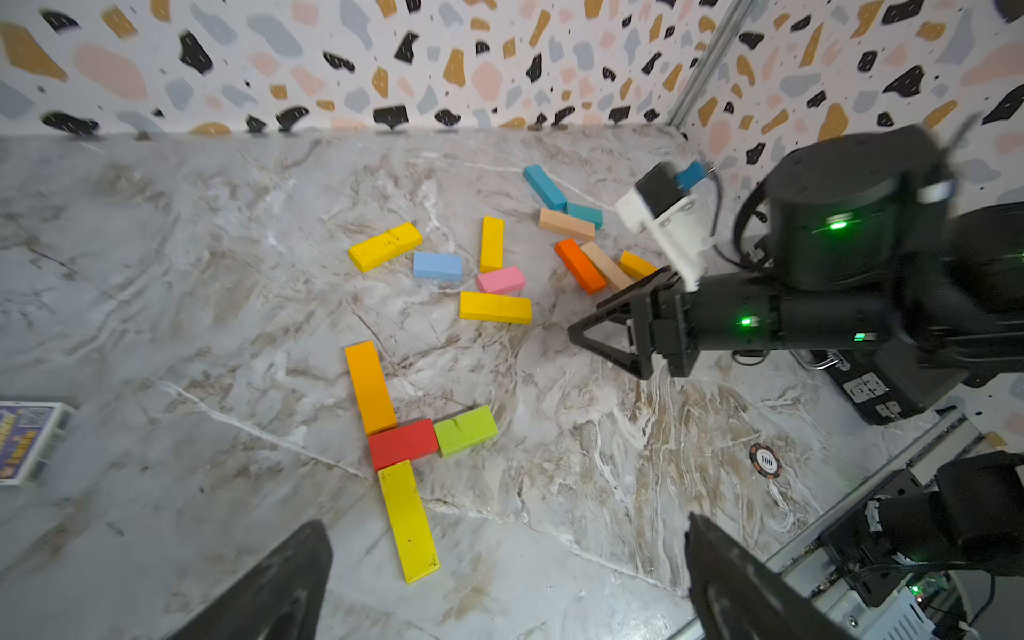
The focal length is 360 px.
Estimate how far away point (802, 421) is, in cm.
48.0
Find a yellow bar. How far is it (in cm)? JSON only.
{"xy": [409, 522], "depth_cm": 31.0}
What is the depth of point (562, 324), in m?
0.47
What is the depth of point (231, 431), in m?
0.33
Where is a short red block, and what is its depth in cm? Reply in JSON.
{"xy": [401, 442], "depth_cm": 33.9}
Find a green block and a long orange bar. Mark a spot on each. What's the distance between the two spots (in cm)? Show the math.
Green block: at (466, 430), depth ≈ 35.8 cm
Long orange bar: at (369, 388), depth ≈ 35.8 cm
Gap in the image plane ≈ 10.4 cm
Depth gap = 35.8 − 35.8 = 0.0 cm
Straight-line distance = √(gap in the image plane² + depth gap²) = √(10.4² + 0.0²) = 10.4 cm
